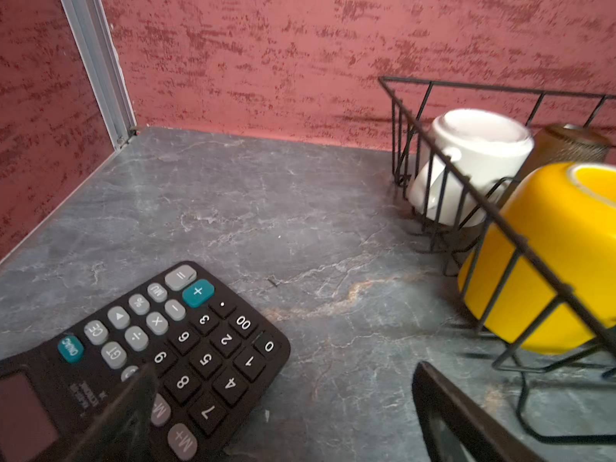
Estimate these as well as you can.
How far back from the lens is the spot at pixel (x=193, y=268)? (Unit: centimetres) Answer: 21.5 centimetres.
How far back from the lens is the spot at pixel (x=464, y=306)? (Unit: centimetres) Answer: 24.5 centimetres.
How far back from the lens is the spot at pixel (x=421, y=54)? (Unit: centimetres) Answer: 38.5 centimetres.
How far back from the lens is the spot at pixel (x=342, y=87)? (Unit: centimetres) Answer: 40.9 centimetres.
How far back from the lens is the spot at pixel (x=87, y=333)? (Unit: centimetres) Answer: 15.1 centimetres.
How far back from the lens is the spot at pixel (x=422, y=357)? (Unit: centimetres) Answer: 20.6 centimetres.
